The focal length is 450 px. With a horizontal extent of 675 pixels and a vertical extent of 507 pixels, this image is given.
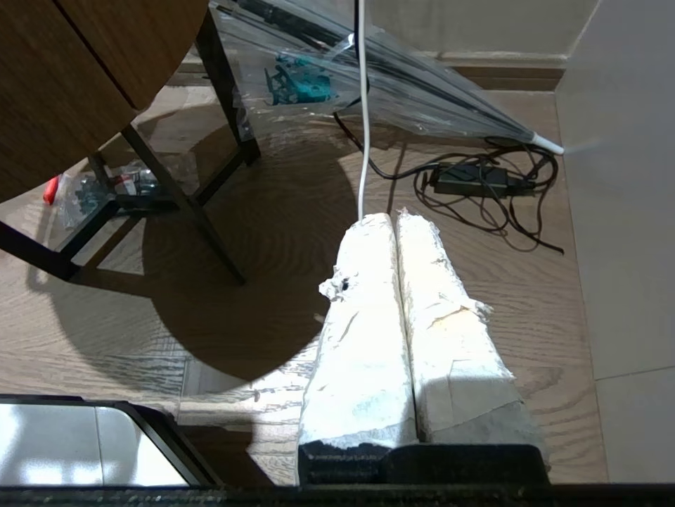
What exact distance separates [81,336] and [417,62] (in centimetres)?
66.5

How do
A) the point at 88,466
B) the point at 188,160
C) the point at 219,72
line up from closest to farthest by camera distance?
the point at 88,466
the point at 219,72
the point at 188,160

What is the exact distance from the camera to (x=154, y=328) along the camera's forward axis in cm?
69.0

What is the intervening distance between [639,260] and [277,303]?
1.619ft

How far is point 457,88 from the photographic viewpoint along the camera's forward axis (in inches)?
29.33

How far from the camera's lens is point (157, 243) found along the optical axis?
728 mm

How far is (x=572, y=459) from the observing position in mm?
625

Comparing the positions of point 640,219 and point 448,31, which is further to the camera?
point 448,31

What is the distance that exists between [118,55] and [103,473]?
336 mm

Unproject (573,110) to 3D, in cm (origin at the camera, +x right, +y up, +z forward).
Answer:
(39.0, 23.6, 73.6)

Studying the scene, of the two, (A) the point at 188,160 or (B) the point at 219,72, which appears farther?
(A) the point at 188,160

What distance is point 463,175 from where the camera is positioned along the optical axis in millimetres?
757

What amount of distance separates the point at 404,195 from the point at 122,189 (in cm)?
46.2

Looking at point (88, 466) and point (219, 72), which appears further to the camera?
point (219, 72)

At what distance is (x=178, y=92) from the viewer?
822mm

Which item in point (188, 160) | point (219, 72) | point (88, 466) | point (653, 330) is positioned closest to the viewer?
point (88, 466)

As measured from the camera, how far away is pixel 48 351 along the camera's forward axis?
68.0cm

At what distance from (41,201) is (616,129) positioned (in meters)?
0.882

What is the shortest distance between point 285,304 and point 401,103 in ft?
1.260

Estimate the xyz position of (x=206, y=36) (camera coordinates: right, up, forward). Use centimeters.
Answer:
(-16.4, 27.1, 57.6)

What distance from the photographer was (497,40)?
734 mm

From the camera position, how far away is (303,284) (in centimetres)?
70.9

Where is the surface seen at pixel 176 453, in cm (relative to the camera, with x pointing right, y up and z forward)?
(-14.5, -18.1, 41.5)
